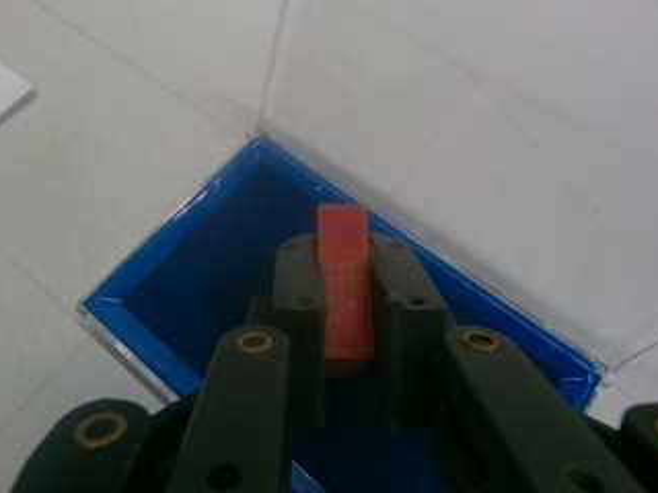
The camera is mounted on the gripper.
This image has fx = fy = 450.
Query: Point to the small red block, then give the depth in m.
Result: (344, 282), 0.093 m
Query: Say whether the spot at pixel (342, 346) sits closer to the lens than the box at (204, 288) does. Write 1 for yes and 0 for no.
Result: 1
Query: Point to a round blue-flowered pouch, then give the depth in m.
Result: This image doesn't seem to have a round blue-flowered pouch in it.
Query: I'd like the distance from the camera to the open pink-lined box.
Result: This photo doesn't show any open pink-lined box.
